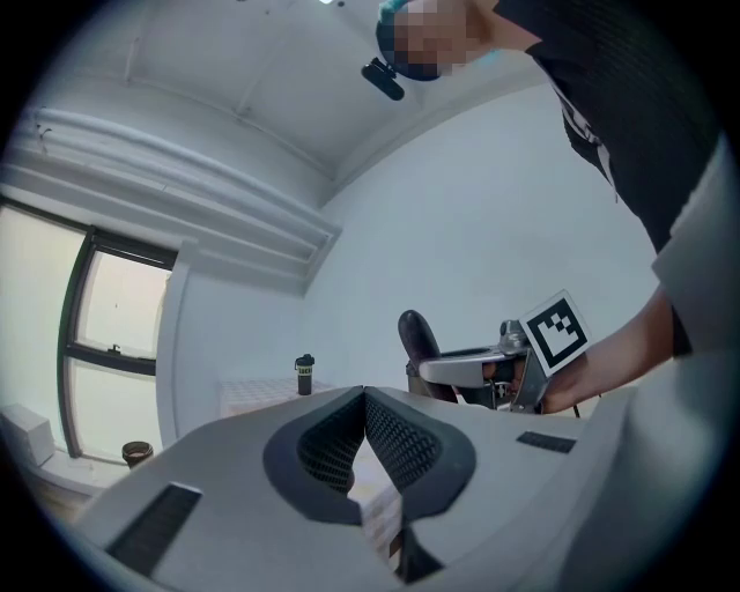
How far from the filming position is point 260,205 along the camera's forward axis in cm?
103.9

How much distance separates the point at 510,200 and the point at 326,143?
2194 mm

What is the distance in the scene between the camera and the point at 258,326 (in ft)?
4.12

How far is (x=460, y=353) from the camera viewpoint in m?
0.23

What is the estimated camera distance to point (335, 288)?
49.46 inches

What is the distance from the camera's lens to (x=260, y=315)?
1289mm

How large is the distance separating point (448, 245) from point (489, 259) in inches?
7.76

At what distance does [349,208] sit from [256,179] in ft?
2.43

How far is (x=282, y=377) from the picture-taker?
1271mm

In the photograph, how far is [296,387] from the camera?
38.54 inches

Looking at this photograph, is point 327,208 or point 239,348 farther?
point 327,208

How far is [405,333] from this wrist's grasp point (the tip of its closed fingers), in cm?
11.7

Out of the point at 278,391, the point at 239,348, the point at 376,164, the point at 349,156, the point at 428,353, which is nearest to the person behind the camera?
the point at 428,353

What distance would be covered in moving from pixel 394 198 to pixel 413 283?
60.3cm

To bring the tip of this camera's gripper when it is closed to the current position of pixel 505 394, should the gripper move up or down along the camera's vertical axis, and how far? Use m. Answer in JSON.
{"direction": "down", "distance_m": 0.048}

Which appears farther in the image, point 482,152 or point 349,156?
point 349,156

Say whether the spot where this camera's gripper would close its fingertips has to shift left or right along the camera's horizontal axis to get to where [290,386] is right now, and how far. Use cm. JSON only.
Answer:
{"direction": "left", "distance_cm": 52.3}

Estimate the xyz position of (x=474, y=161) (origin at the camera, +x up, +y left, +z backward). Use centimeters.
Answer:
(69.3, -53.6, -68.8)

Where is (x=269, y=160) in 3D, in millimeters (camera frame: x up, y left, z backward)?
(1401, 1037, -1386)

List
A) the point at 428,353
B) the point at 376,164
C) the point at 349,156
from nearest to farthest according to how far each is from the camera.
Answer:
the point at 428,353 → the point at 376,164 → the point at 349,156

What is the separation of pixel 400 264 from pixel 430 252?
6.76 inches

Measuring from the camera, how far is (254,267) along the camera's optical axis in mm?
1320

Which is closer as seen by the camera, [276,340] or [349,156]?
[276,340]

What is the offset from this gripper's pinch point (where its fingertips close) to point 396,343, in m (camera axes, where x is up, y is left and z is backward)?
(-0.184, -0.117, -0.718)

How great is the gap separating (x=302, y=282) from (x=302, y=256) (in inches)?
11.04

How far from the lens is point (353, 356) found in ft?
3.31

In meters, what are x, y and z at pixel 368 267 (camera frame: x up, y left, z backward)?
(0.172, 0.014, -1.066)
